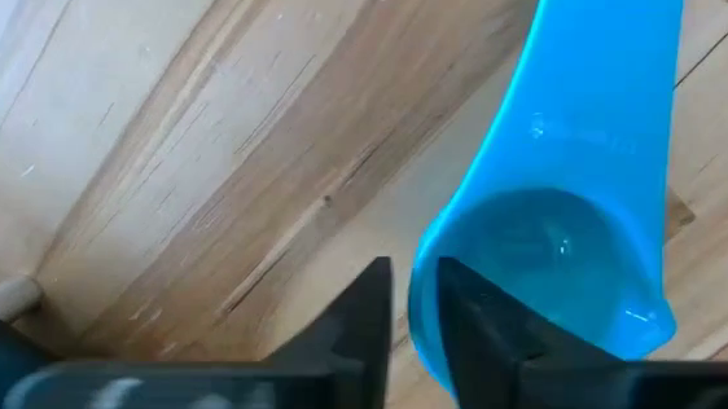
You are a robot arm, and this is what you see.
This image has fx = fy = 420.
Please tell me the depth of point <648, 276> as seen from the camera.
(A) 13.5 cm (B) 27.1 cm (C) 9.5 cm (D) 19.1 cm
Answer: (C)
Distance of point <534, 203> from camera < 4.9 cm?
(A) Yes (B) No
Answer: (B)
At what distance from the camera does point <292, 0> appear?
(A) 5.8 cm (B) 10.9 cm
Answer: (B)
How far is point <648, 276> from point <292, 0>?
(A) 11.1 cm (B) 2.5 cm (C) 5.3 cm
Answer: (A)
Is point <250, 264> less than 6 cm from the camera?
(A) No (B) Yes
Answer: (A)
